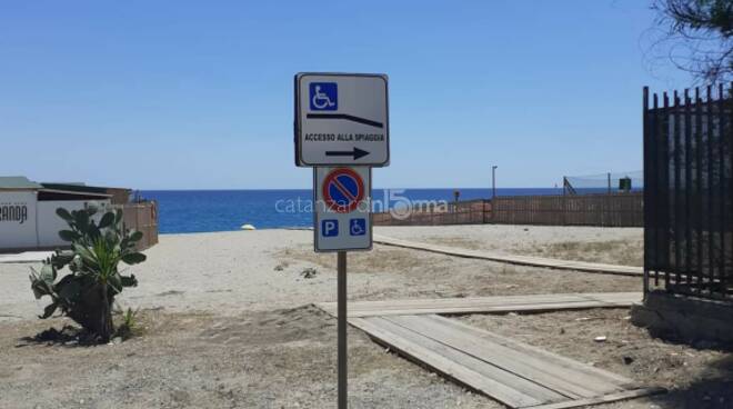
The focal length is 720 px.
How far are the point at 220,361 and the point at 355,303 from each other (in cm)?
323

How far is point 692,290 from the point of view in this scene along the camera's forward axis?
290 inches

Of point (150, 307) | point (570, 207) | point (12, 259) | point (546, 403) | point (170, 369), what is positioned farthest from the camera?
point (570, 207)

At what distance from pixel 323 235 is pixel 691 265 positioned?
15.9ft

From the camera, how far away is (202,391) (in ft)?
20.1

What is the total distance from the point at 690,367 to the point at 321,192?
3.91 meters

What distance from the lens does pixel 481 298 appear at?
1067cm

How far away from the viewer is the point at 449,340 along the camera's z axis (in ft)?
24.5

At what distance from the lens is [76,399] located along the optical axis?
6.00 metres

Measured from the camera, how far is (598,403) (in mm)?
5211

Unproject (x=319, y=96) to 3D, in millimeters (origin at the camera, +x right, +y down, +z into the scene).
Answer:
(-261, -598, 3973)

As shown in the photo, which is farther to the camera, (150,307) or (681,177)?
(150,307)

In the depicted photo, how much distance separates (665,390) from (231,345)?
460cm

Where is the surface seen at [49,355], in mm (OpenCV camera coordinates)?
(-3634, 1725, 8250)

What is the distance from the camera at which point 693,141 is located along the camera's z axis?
7188 millimetres

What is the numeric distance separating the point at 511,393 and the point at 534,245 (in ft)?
56.2

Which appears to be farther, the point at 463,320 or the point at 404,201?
the point at 404,201

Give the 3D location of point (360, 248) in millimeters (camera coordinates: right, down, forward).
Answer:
(-35, 250, 4098)

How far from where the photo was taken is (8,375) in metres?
7.06

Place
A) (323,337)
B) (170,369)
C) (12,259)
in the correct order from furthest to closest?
(12,259) > (323,337) > (170,369)

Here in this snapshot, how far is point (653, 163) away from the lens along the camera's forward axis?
304 inches

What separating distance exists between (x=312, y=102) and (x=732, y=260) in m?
4.99

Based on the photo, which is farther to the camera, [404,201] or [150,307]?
[404,201]
